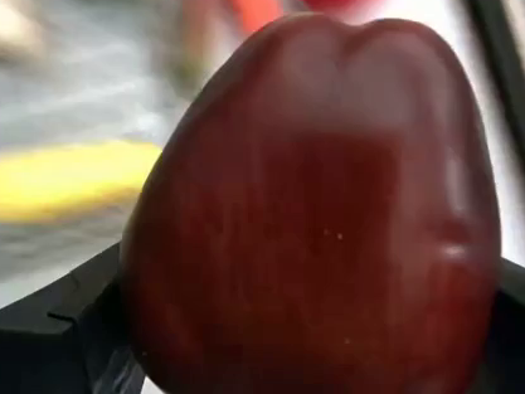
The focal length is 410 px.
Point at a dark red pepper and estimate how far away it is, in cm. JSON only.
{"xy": [311, 241], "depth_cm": 6.3}
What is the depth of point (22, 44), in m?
0.250
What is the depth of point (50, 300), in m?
0.064
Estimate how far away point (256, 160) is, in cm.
6.7
